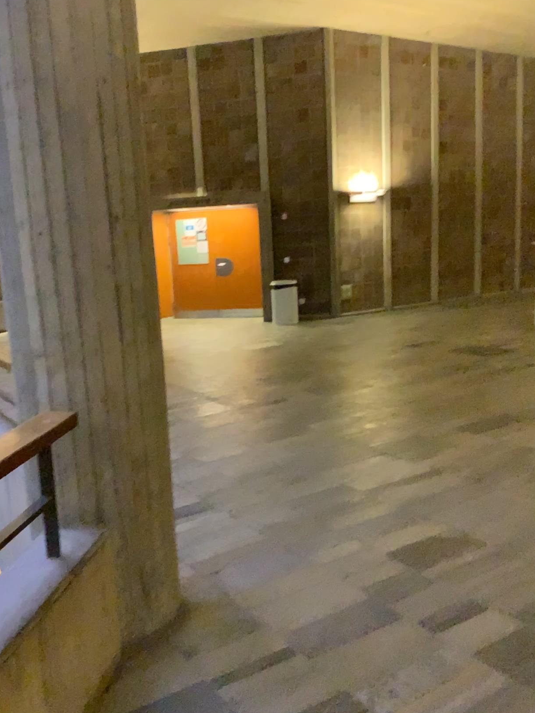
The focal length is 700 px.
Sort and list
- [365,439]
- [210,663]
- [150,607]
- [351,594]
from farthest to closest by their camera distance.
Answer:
1. [365,439]
2. [351,594]
3. [150,607]
4. [210,663]

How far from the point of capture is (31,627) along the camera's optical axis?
1846mm

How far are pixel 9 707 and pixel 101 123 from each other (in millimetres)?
1703

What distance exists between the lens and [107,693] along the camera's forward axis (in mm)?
2270

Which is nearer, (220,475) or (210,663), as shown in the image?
(210,663)

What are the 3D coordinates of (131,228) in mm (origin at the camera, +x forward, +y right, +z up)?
(2347, -458, 428)

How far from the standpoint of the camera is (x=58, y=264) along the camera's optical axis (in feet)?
7.47

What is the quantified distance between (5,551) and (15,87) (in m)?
1.47

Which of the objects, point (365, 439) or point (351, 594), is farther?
point (365, 439)

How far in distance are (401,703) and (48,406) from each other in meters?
1.47

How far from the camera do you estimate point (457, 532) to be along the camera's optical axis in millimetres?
3390

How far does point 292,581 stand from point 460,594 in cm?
69

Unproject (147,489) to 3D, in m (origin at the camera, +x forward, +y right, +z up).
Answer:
(2.54, -0.44, -0.48)

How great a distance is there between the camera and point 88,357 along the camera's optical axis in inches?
92.2

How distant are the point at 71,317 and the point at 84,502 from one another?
0.64 m

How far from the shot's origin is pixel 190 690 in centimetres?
227

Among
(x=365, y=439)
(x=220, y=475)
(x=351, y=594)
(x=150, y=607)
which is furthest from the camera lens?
(x=365, y=439)

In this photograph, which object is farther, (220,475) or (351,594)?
(220,475)

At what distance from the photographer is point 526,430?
4929mm

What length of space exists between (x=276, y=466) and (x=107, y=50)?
2857mm

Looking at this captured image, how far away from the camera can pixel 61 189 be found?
2.23m

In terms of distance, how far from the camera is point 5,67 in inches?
86.6

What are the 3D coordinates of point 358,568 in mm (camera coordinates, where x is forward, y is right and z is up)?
(3067, 399, -929)
